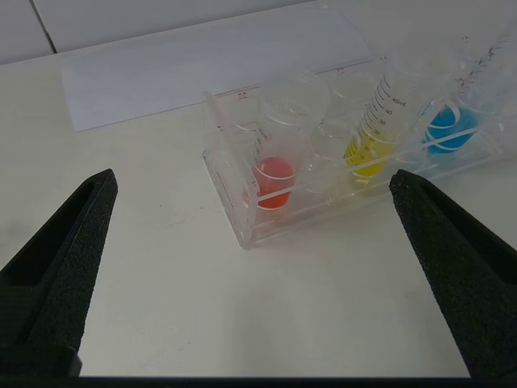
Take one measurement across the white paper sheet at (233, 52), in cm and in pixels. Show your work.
True span ≈ 30.6 cm
Edge pixels: (65, 93), (351, 25)
Span in the image = √((351 − 65)² + (93 − 25)²) = 294 px
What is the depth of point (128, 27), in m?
0.360
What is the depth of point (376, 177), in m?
0.260
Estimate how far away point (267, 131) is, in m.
0.214
